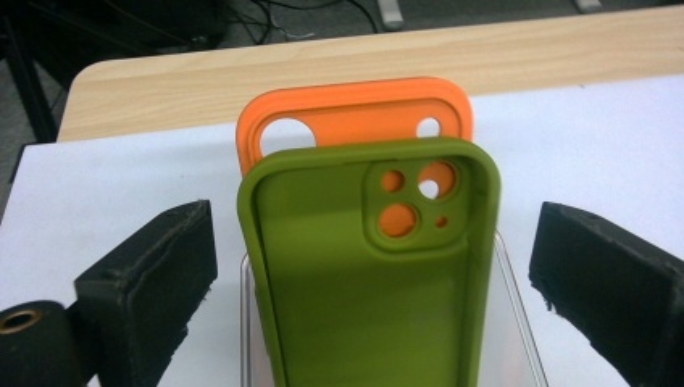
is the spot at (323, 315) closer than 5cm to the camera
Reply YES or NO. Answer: NO
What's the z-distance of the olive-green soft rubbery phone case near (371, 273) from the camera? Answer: approx. 11.7cm
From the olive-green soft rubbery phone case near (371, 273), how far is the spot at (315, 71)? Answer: approx. 22.8cm
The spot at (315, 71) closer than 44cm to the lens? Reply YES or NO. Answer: YES
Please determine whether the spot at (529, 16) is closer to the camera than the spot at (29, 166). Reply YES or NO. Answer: NO
